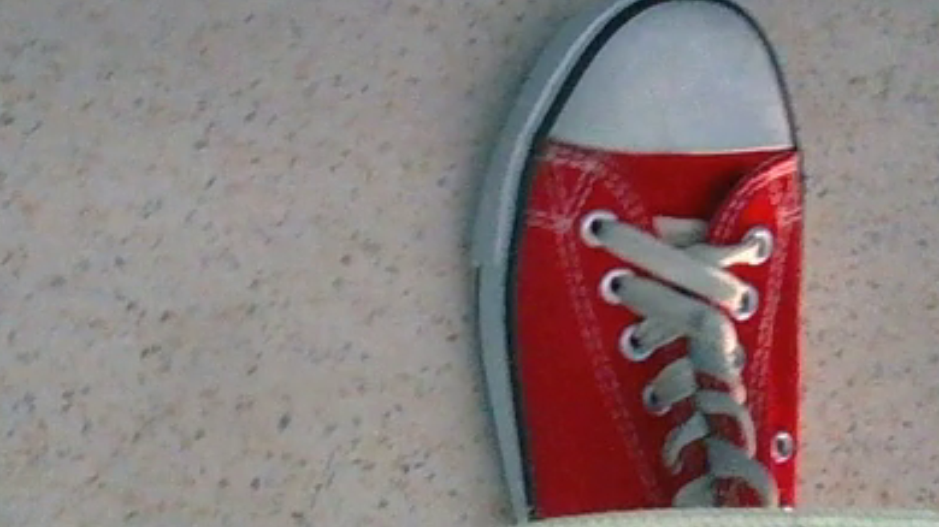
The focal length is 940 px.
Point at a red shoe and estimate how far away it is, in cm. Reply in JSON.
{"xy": [639, 224], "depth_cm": 24.7}
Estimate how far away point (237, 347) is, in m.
0.264
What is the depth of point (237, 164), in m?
0.267
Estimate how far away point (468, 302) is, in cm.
27.6
